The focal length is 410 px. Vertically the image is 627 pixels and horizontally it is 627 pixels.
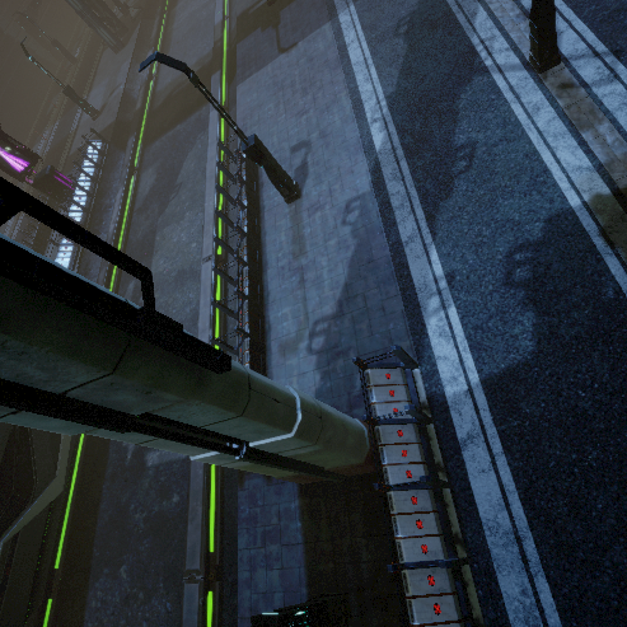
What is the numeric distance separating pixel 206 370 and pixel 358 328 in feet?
20.6

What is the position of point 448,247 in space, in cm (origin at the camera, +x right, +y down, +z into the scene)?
(318, -159, 992)

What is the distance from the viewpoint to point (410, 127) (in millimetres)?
12189

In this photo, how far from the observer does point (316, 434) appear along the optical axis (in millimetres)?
6115

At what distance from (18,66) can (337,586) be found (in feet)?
168

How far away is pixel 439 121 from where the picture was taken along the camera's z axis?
11.7m

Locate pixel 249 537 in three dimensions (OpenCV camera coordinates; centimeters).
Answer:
(-149, 512, 931)

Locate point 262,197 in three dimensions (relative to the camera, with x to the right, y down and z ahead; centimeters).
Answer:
(-186, -413, 1436)

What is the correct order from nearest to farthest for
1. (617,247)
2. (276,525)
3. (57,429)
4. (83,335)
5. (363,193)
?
(83,335) → (57,429) → (617,247) → (276,525) → (363,193)

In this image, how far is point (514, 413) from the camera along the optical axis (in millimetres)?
7816

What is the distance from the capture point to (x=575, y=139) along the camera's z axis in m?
9.53

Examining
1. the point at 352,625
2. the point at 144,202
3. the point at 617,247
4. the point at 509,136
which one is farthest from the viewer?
the point at 144,202

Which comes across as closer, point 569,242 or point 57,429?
point 57,429

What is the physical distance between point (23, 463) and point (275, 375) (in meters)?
8.48

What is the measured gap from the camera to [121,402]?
3.98 m

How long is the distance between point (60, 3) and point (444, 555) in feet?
215

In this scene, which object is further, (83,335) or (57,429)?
(57,429)

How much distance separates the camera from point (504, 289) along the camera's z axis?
886cm

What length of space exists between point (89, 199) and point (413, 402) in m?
21.5

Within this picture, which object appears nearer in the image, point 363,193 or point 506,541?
point 506,541

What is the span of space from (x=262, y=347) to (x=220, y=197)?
29.0 ft

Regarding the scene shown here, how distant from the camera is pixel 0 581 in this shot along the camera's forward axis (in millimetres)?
10554

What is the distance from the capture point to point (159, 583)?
36.8 feet
